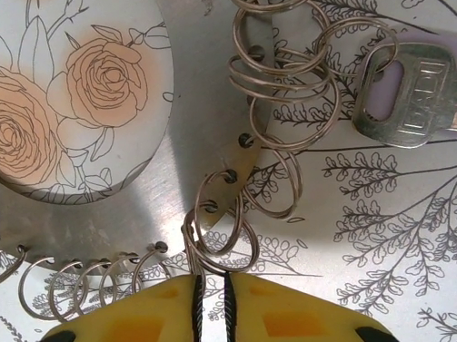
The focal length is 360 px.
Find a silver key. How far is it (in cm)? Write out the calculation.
Pixel: (437, 100)
Edges: (424, 43), (424, 143)
Apparent size = 143 - 43 = 100 px
Physical size ≈ 2.4 cm
Distance = focal length × physical size / apparent size = 360 × 2.4 / 100 = 8.6 cm
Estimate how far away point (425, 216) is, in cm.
9.4
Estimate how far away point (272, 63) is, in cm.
9.1
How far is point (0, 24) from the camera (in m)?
0.107
